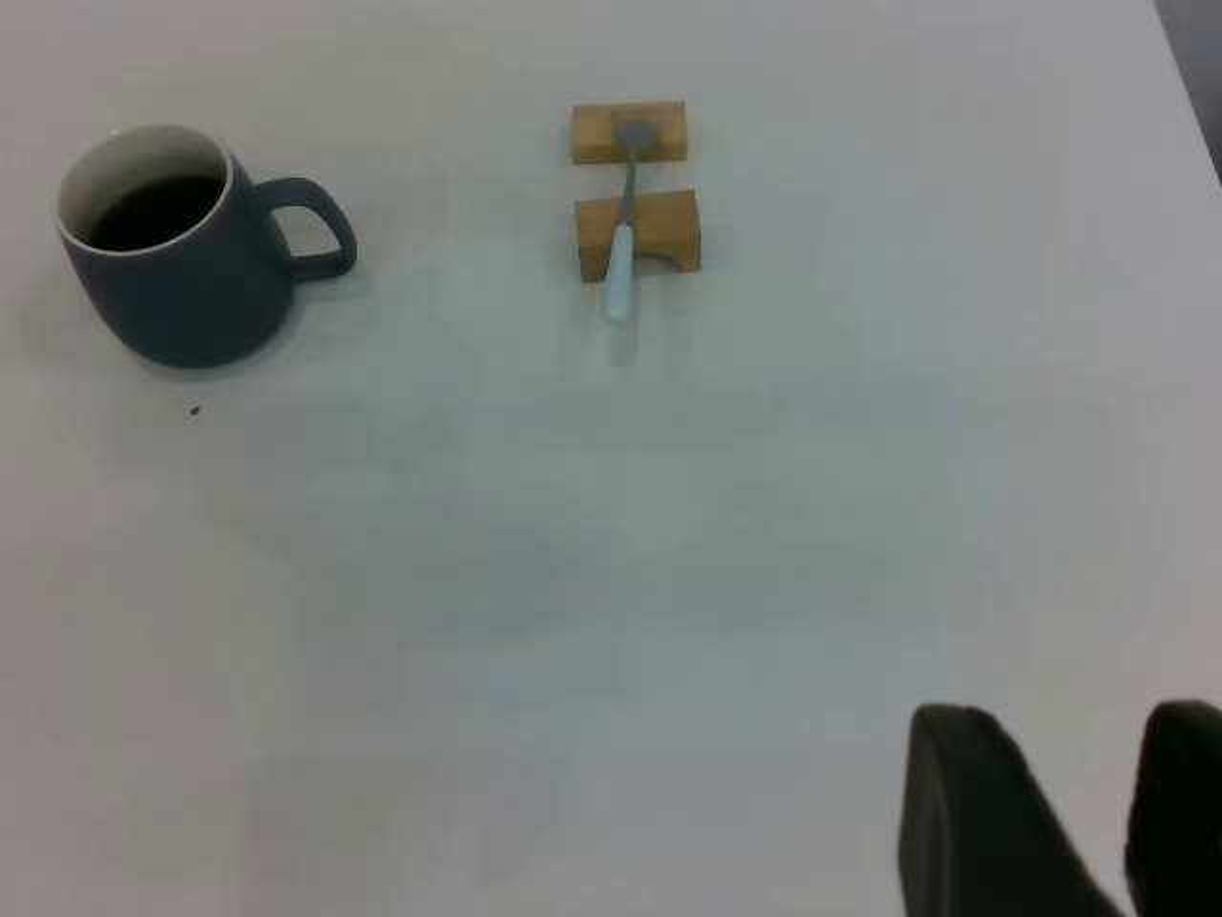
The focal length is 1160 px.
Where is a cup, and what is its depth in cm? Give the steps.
Position in the image: (197, 297)
Opposite edges: (100, 313), (251, 182)
Apparent size = sqrt((251 - 100)**2 + (313 - 182)**2) = 200 px
Physical size ~ 9.4 cm
Distance = focal length * physical size / apparent size = 1160 * 9.4 / 200 = 54.5 cm
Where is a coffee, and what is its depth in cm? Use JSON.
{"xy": [159, 211], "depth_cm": 54.6}
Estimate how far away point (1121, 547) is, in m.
0.501
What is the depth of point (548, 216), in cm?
60.8
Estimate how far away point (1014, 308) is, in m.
0.564
